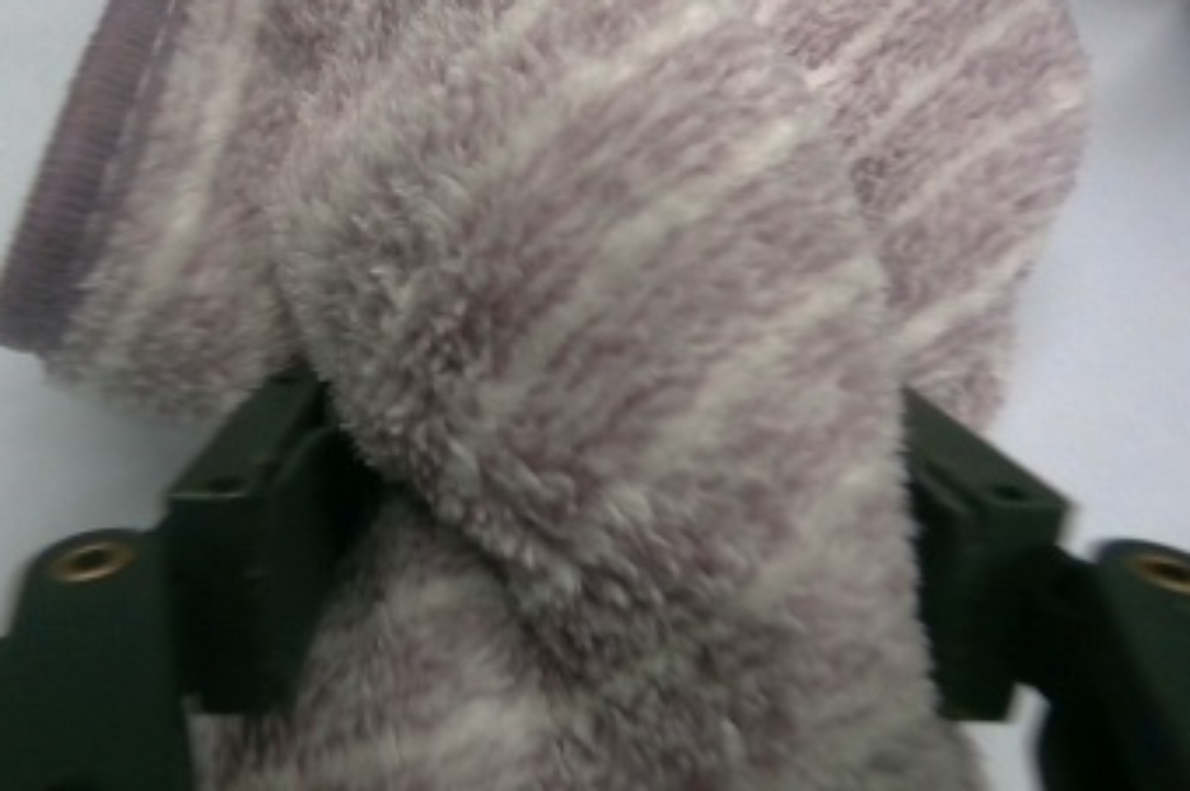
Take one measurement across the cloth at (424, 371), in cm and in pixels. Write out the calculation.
True size ≈ 11.1 cm
Endpoints: (54, 371), (1002, 371)
Size in pixels = 1002 − 54 = 948 px
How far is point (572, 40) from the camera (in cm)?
6.5
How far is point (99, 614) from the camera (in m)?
0.060
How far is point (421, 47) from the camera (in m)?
0.068
